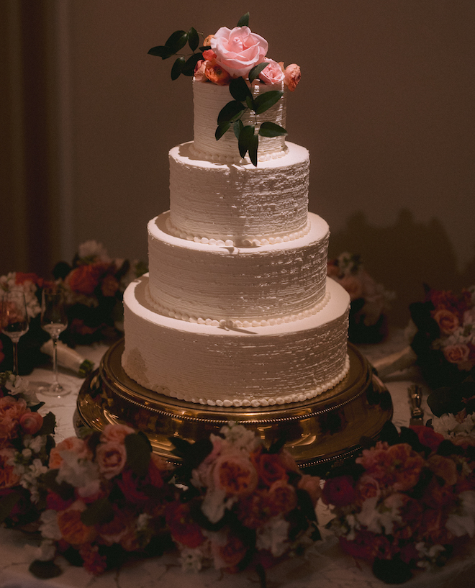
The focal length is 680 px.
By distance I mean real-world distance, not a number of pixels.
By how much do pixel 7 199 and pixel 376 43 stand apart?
272 centimetres

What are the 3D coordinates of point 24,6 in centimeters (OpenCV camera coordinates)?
(-145, -196, 463)

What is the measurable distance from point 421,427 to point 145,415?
41.1 inches

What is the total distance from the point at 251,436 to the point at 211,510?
27cm

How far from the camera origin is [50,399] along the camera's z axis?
3.34 meters

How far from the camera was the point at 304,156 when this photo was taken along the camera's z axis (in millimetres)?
2729

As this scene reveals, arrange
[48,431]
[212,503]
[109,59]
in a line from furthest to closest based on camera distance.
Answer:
[109,59] → [48,431] → [212,503]

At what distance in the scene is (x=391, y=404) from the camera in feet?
9.92

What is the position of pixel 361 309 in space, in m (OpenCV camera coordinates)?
(0.72, 0.09, 3.95)

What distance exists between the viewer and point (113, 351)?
3205 mm

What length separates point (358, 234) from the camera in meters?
4.57

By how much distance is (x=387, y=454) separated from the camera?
7.41 ft

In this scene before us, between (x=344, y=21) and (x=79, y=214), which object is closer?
(x=344, y=21)

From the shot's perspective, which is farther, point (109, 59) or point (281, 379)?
point (109, 59)

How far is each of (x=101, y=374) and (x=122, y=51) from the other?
2607mm

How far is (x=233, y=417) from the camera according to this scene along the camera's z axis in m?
2.57

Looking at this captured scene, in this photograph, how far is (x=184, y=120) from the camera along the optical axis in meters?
4.65

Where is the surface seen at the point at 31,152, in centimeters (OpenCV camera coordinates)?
(-152, -104, 501)

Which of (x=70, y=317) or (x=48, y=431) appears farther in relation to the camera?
(x=70, y=317)

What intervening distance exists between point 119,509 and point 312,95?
9.94 ft

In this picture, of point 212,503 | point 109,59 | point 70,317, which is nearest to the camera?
point 212,503

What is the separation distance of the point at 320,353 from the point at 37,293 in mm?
1769

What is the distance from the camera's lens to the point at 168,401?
2.68 metres
